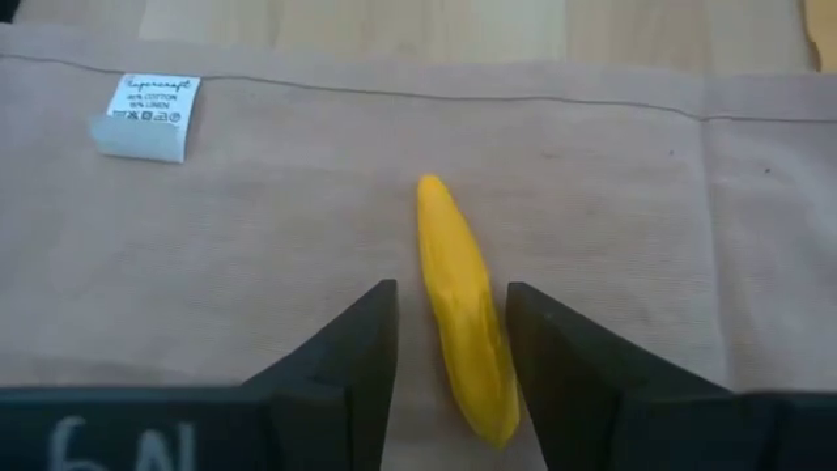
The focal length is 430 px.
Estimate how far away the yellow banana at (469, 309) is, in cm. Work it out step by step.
Real size ≈ 1.5 cm
Endpoints: (434, 319), (493, 303)
Size in the image = √((493 - 434)² + (319 - 303)²) = 61 px
Depth = focal length × real size / size in the image = 430 × 1.5 / 61 = 10.6 cm
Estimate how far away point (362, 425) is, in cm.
6.7
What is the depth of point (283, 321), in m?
0.110
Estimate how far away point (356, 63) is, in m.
0.133
